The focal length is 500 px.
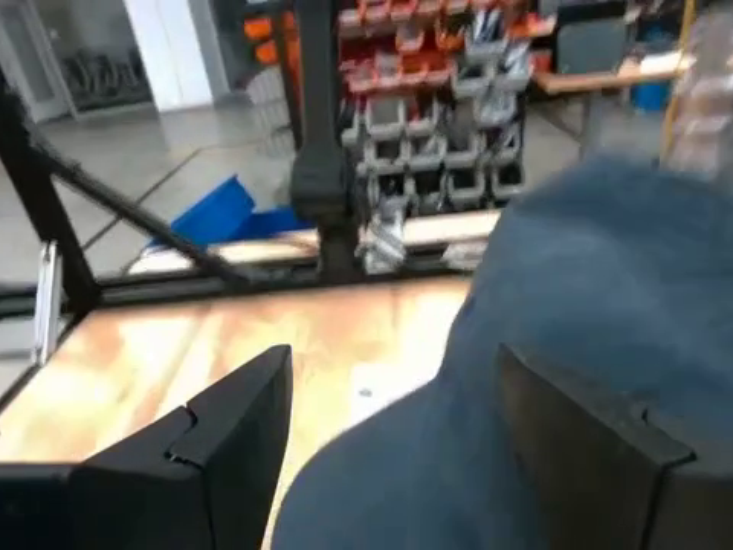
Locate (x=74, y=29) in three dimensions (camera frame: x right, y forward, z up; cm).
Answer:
(-305.1, 496.4, 255.4)

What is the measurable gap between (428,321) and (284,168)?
2.393 m

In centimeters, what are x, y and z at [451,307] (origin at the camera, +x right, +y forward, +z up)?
(9.7, 57.5, -3.8)

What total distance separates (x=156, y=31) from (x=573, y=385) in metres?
6.117

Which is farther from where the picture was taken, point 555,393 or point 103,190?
point 103,190

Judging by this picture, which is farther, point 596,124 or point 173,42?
point 173,42

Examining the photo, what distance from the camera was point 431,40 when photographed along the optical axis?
2.013m

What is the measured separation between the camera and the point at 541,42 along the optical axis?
2.013m

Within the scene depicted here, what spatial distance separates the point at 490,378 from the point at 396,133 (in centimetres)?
208.3

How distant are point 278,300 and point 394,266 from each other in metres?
0.158

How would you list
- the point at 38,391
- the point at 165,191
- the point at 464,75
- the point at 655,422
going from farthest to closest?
the point at 165,191 → the point at 464,75 → the point at 38,391 → the point at 655,422

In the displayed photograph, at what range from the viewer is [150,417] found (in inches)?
18.65

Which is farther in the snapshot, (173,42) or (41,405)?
(173,42)

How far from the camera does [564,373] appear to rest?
89 millimetres

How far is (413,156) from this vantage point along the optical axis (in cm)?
212.9

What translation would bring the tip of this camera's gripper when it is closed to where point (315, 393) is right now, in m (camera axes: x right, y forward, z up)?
(-0.056, 0.370, -0.097)

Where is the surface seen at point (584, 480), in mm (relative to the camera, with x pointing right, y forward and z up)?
(32, 74, -31)

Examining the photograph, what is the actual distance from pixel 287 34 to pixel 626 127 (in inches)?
98.75

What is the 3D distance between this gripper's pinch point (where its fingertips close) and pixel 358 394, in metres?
0.374

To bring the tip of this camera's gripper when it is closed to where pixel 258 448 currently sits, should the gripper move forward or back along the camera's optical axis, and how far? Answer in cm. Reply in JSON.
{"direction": "back", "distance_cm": 3.2}

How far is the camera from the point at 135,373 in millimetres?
541

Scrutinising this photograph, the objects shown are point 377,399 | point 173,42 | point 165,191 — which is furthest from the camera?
point 173,42

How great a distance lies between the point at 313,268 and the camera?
26.51 inches

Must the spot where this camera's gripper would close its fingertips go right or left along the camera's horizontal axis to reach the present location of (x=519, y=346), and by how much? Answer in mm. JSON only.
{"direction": "right", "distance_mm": 26}

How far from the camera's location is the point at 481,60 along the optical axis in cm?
196.4

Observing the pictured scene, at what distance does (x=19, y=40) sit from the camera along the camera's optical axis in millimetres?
4860

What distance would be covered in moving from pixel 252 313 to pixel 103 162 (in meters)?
4.696
